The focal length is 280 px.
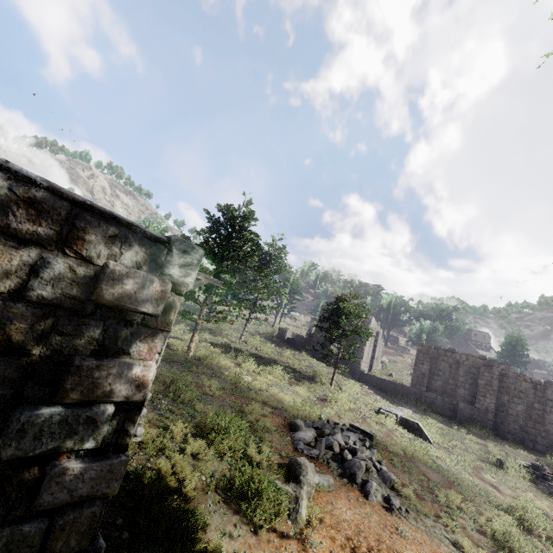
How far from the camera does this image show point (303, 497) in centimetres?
676

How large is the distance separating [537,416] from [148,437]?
28183 millimetres

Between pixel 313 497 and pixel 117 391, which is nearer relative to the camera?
pixel 117 391

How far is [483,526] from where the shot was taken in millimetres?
9266

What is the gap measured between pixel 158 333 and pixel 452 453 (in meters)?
20.5

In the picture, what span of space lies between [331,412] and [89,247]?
51.3ft

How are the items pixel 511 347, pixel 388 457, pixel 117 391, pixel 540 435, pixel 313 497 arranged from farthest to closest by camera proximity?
pixel 511 347 > pixel 540 435 > pixel 388 457 > pixel 313 497 > pixel 117 391

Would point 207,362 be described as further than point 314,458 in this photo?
Yes

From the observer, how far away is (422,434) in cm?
1694

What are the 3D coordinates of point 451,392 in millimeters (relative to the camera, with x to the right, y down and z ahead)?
(15652, 10396, 24734)

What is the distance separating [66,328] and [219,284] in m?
6.50

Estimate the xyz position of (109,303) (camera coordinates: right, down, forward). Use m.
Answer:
(-1.50, 0.24, 2.48)

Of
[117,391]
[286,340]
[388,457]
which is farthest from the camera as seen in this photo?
[286,340]

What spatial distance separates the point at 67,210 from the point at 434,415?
1097 inches

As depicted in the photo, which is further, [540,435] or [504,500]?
[540,435]

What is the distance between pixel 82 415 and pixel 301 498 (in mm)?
6458

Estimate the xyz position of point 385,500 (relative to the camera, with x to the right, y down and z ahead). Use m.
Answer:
(3.43, 7.03, 8.66)

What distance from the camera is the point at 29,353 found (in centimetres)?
214

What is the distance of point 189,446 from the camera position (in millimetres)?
7547

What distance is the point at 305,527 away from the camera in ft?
20.5

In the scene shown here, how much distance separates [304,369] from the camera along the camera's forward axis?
23.2 meters

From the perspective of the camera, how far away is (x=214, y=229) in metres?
17.8

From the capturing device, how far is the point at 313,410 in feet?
45.7
